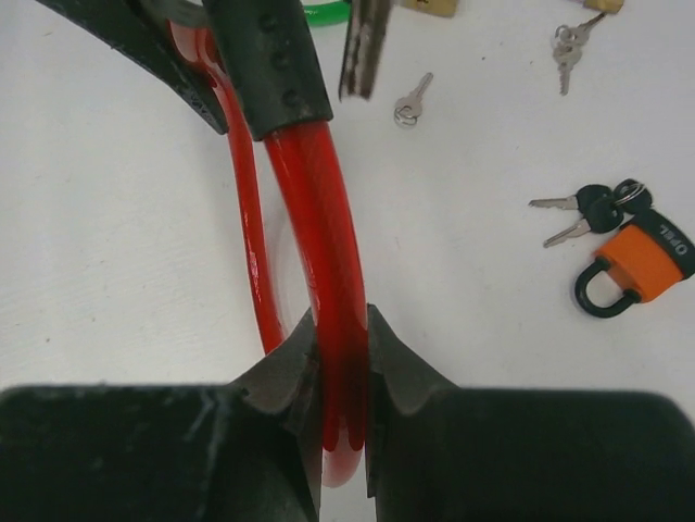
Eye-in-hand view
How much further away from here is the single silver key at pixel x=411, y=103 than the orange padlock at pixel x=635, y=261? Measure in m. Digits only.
0.054
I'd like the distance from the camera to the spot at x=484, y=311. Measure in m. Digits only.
0.260
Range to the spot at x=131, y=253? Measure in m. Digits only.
0.275
